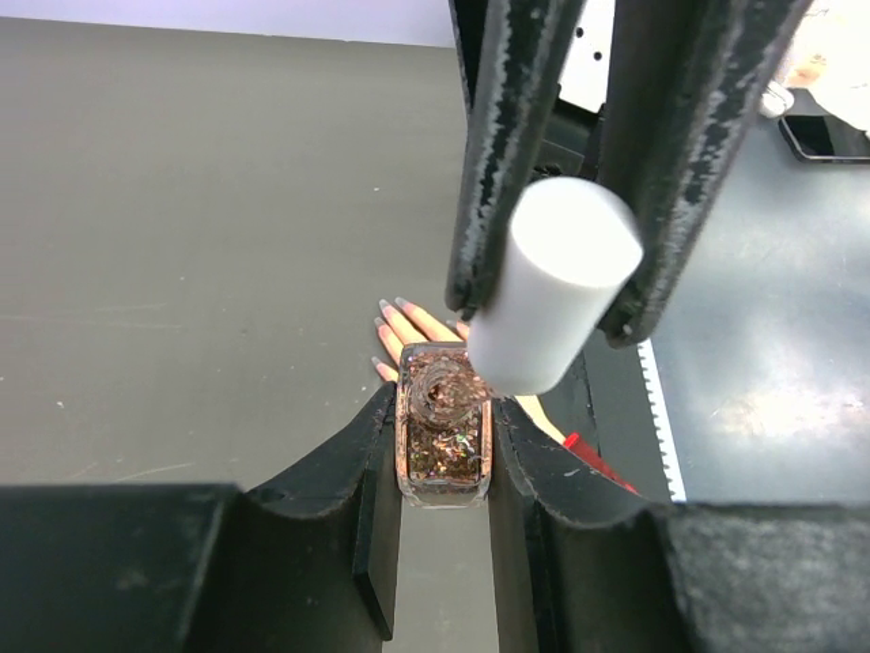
1. What gripper opening do I need for the small polish bottle? Roughly is fine.
about 0.02 meters
2. Give an estimate of the overall length of the small polish bottle. Roughly is fine.
about 0.04 meters
3. What's farther from the viewpoint: the white cap at pixel (572, 252) or the small polish bottle?
the small polish bottle
4. Please give distance of the white cap at pixel (572, 252) from the small polish bottle at pixel (442, 400). Roughly is fine.
about 0.07 meters
